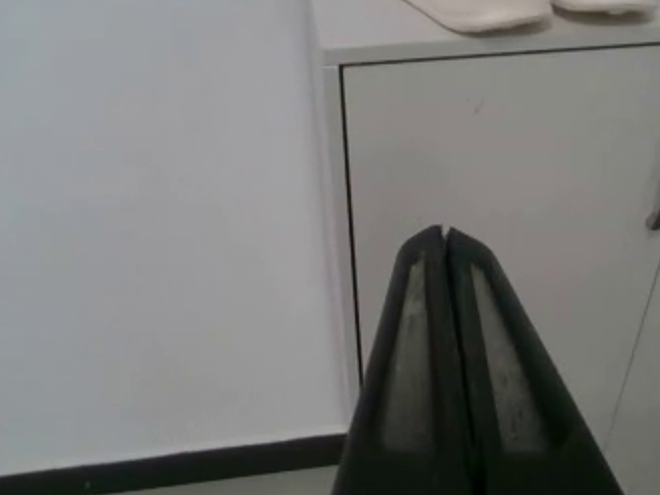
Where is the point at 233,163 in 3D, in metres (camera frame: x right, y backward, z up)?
(-0.108, -0.768, 0.096)

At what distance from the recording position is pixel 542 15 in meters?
0.40

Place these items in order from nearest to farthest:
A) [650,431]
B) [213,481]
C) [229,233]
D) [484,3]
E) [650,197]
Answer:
[484,3]
[650,197]
[650,431]
[229,233]
[213,481]

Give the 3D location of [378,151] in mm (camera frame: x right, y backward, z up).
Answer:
(33, -440, 64)

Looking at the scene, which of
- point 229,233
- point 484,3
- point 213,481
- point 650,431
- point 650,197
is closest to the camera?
point 484,3

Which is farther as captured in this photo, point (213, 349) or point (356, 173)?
point (213, 349)

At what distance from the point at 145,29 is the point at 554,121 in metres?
0.44

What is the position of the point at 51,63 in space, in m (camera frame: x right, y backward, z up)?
(-0.281, -0.698, 0.186)

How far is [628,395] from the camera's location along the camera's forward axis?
62.7cm

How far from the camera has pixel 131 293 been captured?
2.808 feet

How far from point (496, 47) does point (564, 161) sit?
106 millimetres

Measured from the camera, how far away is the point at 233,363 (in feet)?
3.07

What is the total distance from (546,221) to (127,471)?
2.646 feet

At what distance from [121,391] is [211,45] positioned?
0.51 metres

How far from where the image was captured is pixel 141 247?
0.82m

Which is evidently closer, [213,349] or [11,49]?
[11,49]

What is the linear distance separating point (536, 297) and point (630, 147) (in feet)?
0.48

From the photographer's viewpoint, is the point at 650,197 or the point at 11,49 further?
the point at 11,49

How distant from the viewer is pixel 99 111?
2.386 feet

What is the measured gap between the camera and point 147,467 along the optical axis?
40.31 inches

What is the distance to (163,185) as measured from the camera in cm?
77.8

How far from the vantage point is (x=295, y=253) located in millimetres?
841

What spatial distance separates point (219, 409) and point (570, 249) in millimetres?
641
